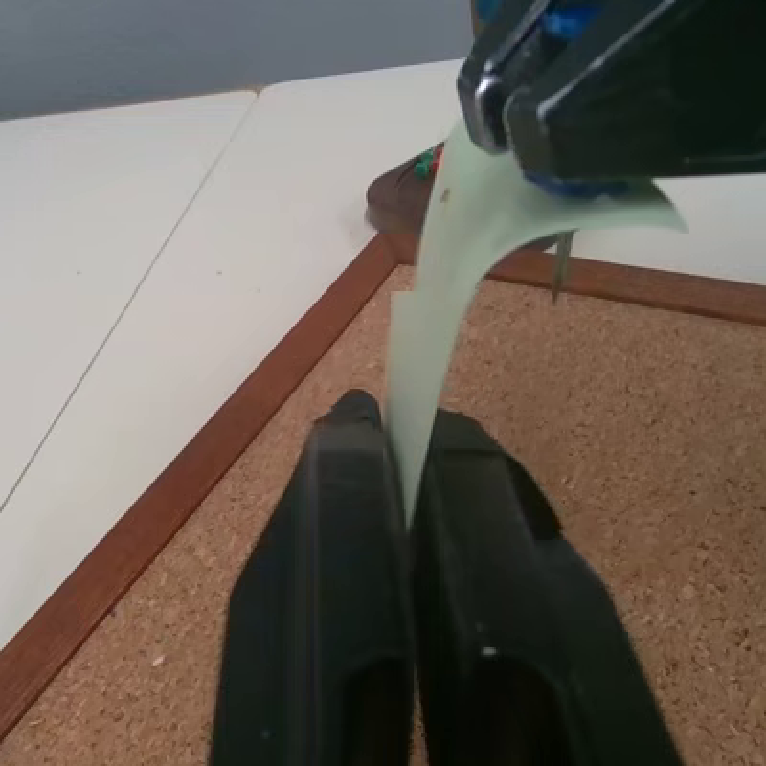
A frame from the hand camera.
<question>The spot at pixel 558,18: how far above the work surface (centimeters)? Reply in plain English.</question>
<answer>Relative to the work surface, the height of the spot at pixel 558,18 is 15.2 cm.</answer>
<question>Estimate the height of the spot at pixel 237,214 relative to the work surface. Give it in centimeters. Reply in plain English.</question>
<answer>The spot at pixel 237,214 is 0.0 cm above the work surface.</answer>
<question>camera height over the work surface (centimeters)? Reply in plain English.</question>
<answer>The lens's height over the work surface is 17.3 cm.</answer>
